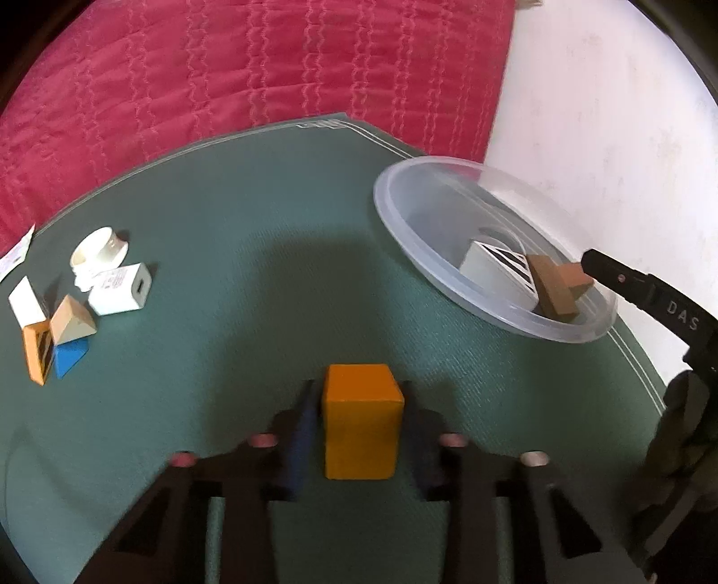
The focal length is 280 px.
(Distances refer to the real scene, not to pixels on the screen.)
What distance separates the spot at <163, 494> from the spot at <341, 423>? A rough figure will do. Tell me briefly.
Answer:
Around 7 centimeters.
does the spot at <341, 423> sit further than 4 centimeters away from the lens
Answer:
Yes
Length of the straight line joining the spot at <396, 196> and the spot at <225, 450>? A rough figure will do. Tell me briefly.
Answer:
Looks like 21 centimeters.
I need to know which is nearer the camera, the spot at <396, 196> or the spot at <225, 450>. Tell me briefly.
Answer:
That would be the spot at <225, 450>.
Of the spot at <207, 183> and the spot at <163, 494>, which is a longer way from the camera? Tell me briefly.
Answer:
The spot at <207, 183> is the more distant one.
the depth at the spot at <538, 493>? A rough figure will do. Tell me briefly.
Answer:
Estimated at 5 centimeters.
